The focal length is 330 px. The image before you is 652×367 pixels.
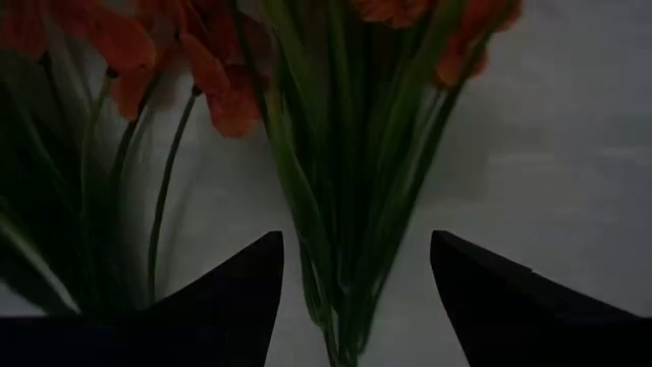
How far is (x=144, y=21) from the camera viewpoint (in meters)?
0.09

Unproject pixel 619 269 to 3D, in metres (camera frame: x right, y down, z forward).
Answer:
(0.129, 0.037, 0.144)

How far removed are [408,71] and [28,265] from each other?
159 mm

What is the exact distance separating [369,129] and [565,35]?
75 mm

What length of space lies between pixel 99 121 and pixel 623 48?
7.02 inches

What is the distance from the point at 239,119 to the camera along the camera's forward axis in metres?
0.10

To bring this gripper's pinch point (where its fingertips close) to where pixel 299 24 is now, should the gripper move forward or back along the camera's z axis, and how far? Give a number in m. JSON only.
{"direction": "back", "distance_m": 0.023}

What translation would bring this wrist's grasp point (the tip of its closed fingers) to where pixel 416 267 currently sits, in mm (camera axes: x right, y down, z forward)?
(28, 16, 34)

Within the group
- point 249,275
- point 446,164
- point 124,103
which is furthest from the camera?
point 446,164

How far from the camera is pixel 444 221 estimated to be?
134 millimetres

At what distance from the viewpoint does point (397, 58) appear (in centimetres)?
9.0

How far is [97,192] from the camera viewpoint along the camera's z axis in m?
0.12

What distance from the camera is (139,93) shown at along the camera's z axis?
102mm

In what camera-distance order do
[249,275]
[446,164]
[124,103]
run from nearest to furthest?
[249,275] → [124,103] → [446,164]

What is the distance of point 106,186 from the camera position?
0.12 m

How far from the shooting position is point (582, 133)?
12.0 centimetres

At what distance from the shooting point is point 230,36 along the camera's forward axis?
3.60 inches

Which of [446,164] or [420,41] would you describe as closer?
[420,41]

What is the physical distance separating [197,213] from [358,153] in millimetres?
74

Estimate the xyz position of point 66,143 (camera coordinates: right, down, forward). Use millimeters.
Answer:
(-90, -15, 113)

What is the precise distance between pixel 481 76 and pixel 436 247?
0.06 metres

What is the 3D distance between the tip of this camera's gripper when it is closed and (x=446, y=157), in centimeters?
4.8

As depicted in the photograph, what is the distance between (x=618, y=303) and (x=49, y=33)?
0.814ft

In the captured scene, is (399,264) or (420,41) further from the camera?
(399,264)

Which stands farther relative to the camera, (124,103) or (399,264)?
(399,264)

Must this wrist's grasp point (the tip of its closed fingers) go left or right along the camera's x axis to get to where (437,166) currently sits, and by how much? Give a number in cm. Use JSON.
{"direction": "right", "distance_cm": 3.1}

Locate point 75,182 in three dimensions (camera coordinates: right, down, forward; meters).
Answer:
(-0.091, -0.001, 0.117)
